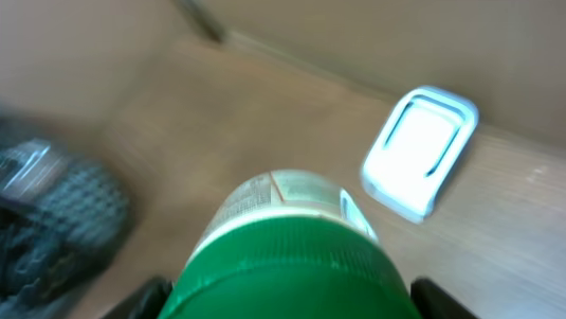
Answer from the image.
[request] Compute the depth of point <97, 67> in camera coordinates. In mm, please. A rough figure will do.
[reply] approx. 801 millimetres
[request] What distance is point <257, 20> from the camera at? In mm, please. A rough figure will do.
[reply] approx. 649 millimetres
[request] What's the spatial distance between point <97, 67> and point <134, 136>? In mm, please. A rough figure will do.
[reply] approx. 191 millimetres
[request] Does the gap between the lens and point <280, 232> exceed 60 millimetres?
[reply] yes
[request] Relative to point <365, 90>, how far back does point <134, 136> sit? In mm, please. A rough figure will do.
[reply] approx. 214 millimetres
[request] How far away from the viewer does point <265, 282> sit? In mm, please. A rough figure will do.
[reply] approx. 66 millimetres
